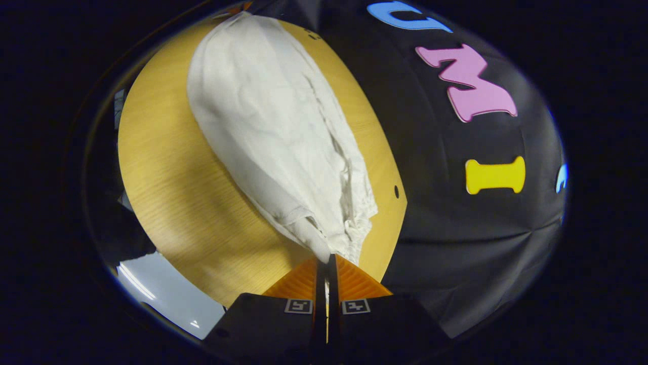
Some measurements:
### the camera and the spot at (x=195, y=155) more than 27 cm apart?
nope

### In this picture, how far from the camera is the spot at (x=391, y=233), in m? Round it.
0.50 m

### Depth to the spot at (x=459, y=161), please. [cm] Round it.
56 cm

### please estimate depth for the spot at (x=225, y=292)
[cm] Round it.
11 cm

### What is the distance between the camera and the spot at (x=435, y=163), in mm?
666 mm

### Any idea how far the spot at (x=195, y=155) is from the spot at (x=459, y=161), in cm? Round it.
89 cm

